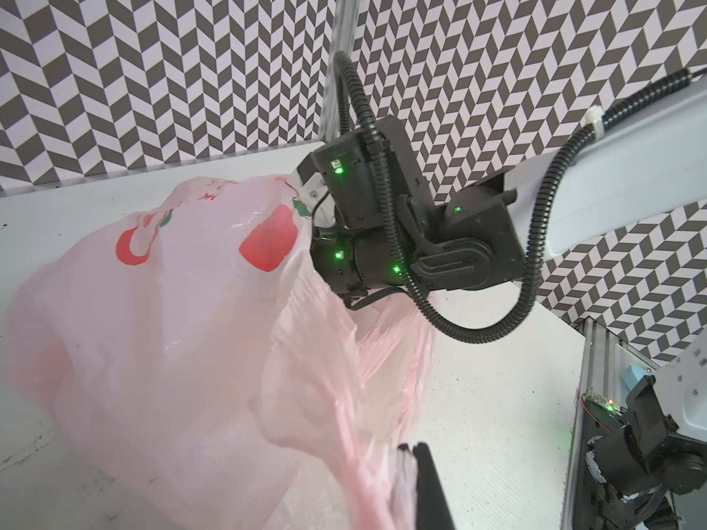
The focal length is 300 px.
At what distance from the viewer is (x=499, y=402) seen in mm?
361

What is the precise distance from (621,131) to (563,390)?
39.1 centimetres

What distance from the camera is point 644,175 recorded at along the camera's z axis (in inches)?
5.76

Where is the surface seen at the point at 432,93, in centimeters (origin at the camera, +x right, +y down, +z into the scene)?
(15.9, -30.8, 57.8)

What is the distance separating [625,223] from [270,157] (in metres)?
0.584

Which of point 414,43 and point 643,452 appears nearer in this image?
point 643,452

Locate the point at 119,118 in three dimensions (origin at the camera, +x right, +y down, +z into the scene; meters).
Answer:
(-0.303, -0.178, 0.468)

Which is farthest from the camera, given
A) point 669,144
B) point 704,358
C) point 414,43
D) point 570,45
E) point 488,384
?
point 414,43

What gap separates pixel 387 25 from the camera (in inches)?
23.07

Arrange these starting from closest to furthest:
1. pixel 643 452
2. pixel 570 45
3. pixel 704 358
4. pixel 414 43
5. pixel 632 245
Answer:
pixel 704 358 → pixel 643 452 → pixel 570 45 → pixel 632 245 → pixel 414 43

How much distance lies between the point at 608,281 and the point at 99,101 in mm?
833

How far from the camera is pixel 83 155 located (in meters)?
0.461

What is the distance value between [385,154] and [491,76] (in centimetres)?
43.3

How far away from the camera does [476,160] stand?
572 millimetres

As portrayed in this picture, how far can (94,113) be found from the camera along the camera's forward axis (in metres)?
0.449

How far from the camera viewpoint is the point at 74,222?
398 mm

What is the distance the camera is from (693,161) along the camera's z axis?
0.437ft

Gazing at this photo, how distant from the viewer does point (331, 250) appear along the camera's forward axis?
0.279 metres

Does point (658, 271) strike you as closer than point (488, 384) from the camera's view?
No

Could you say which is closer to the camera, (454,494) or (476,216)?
(476,216)

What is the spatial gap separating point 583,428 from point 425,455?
0.446 meters

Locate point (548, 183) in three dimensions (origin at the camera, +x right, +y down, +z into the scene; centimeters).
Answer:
(11.8, -4.6, 16.6)

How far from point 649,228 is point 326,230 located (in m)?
0.548
